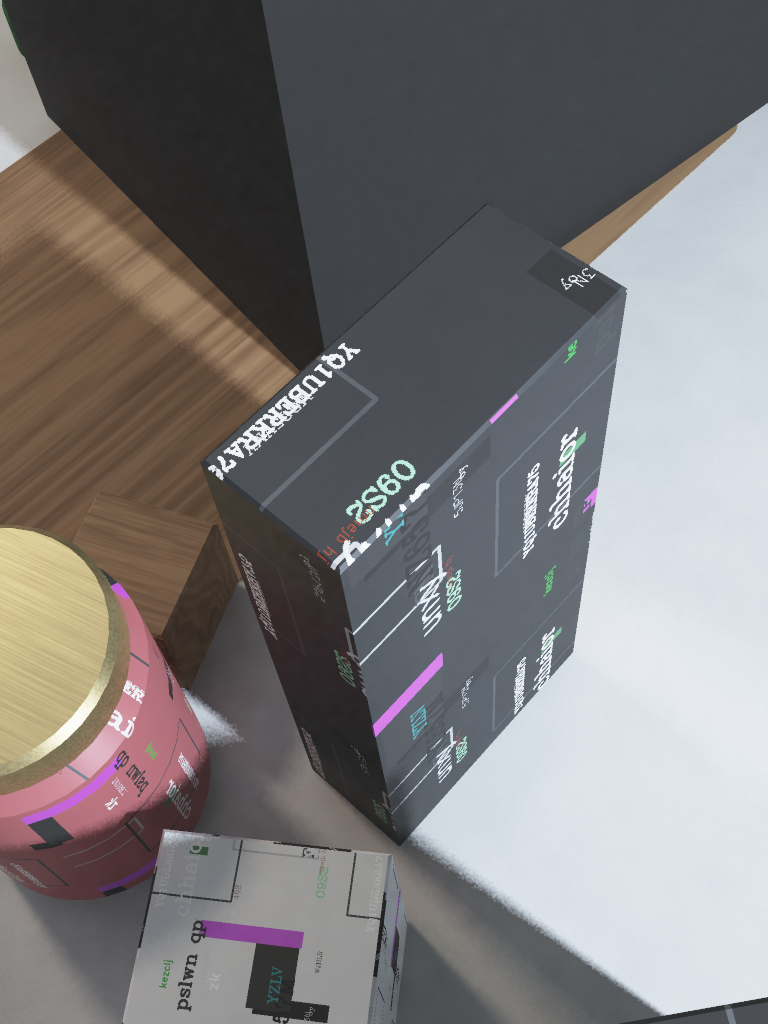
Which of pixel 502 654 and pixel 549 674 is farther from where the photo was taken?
pixel 549 674

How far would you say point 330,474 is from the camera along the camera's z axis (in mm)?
233

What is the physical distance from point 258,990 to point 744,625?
19.8cm

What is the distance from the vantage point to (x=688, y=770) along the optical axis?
1.261 ft

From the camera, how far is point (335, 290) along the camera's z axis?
0.410 m

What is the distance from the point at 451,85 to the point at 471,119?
20 mm

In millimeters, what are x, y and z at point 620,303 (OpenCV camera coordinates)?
(47, -41, 252)

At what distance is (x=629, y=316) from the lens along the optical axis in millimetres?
470

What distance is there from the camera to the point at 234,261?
1.482 ft

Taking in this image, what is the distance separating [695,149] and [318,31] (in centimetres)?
22.6

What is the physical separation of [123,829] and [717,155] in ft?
1.136

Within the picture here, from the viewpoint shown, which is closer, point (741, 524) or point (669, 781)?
point (669, 781)

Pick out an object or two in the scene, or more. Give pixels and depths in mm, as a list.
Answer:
- box [428,511]: 238 mm

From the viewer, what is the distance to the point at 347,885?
0.990 ft

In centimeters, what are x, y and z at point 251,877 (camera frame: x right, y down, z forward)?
(-3.2, 8.7, 30.4)

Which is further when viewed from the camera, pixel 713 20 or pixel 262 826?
pixel 713 20

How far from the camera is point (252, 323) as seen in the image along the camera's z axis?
0.480 meters

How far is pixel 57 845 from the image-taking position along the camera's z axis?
324mm
